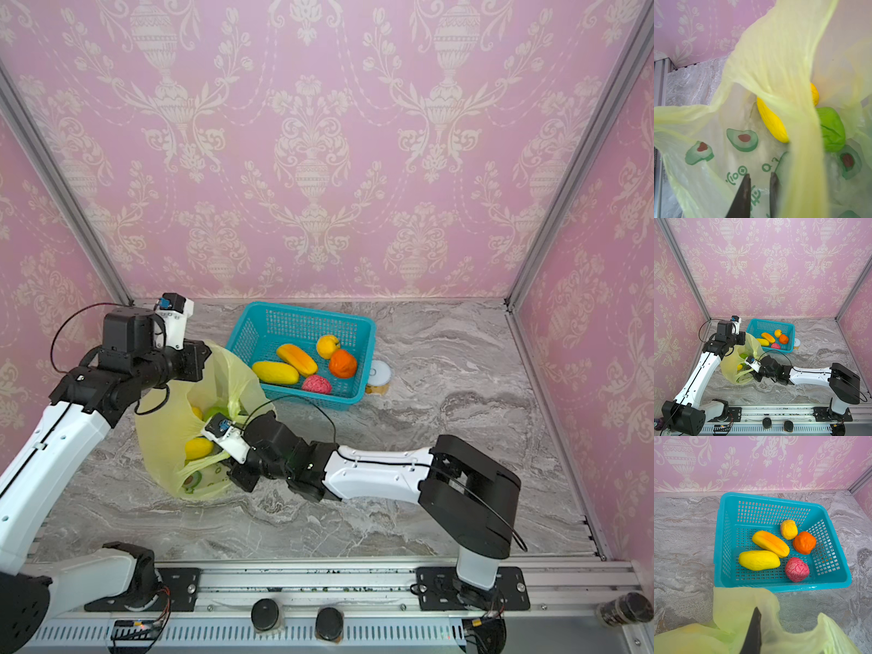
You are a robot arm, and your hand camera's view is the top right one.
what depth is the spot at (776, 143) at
about 9.8 in

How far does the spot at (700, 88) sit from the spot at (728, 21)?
about 9.3 in

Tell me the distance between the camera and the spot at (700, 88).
about 13.3 in

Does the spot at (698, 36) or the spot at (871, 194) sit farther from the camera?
the spot at (698, 36)

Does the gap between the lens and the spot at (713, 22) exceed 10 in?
yes

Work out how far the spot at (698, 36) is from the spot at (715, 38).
about 2.1 in

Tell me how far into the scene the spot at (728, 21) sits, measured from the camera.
about 16.2 in

